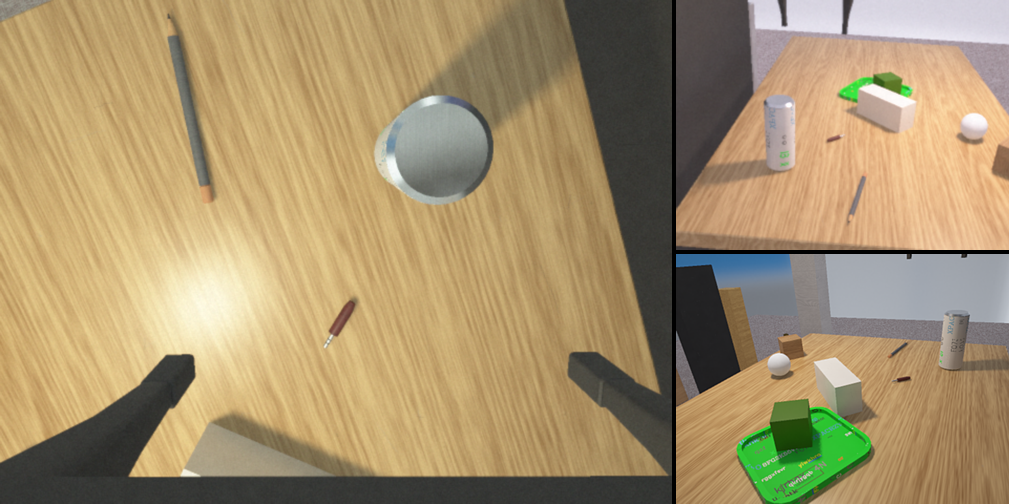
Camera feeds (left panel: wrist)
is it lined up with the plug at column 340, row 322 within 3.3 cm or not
no
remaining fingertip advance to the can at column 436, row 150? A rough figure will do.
about 4 in
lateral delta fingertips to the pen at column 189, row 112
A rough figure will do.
left 5 in
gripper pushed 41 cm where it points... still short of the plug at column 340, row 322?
no
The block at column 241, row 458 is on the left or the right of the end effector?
left
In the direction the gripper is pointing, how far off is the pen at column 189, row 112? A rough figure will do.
about 9 in
